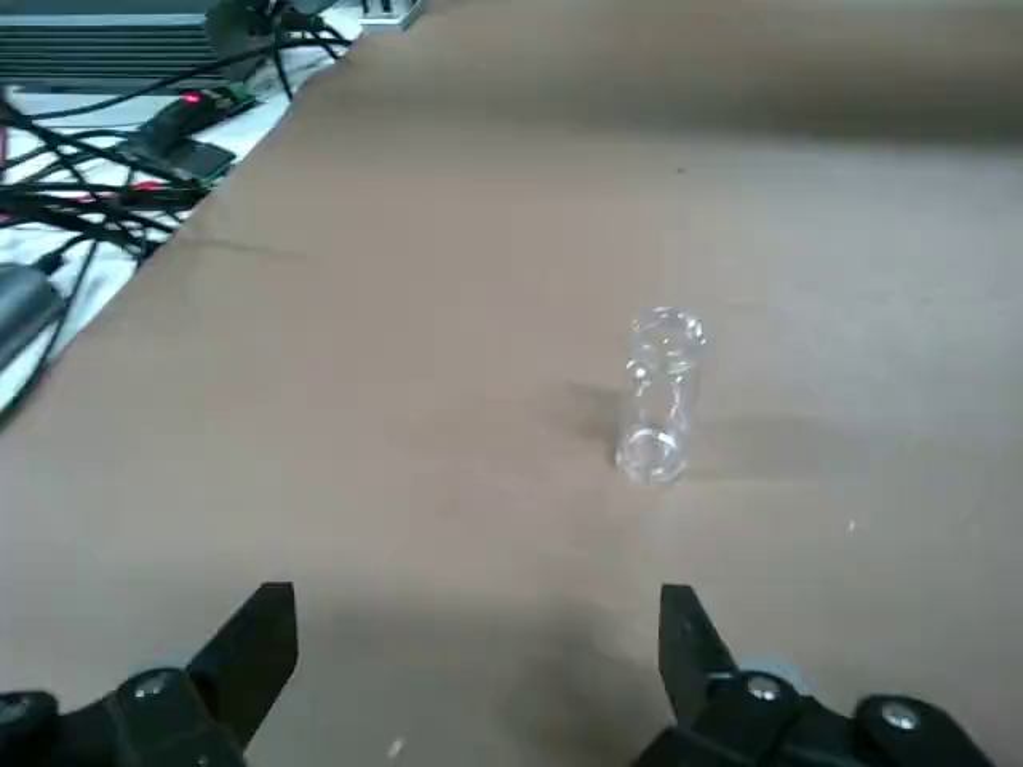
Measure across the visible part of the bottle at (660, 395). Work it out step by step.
Physical span ≈ 2.7 cm
Edges: (627, 391), (693, 400)
Span in the image = sqrt((693 - 627)^2 + (400 - 391)^2) = 67 px
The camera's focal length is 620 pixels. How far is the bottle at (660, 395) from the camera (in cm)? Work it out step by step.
Distance from the camera = focal length * physical span / span in the image = 620 * 2.7 / 67 = 25.0 cm
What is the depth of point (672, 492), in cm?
24.0
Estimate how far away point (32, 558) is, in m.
0.250
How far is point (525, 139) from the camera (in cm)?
41.3
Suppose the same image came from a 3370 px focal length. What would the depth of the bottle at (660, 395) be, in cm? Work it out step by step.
Distance from the camera = focal length * physical span / span in the image = 3370 * 2.7 / 67 = 135.8 cm
